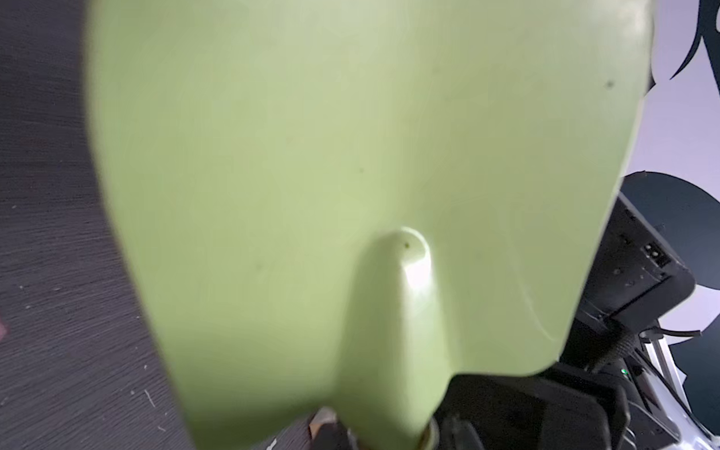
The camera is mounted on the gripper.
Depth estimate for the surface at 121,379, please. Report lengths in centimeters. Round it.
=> That's 33 centimeters.
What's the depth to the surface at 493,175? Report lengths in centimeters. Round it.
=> About 5 centimeters from the camera.
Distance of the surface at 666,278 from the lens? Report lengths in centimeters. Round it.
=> That's 17 centimeters.
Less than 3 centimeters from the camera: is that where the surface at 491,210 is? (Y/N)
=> N.
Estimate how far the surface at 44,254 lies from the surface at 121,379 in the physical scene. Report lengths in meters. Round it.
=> Roughly 0.11 meters.
